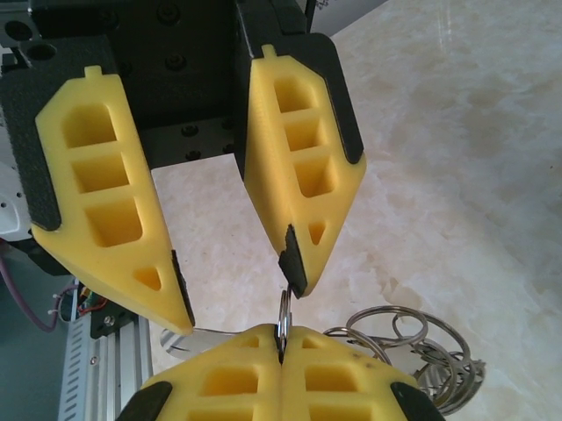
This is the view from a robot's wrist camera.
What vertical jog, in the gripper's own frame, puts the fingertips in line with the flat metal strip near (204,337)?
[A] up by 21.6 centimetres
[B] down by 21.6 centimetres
B

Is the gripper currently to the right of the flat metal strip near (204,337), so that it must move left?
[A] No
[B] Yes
B

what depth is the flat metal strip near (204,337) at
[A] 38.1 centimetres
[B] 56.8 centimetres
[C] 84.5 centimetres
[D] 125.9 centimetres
A

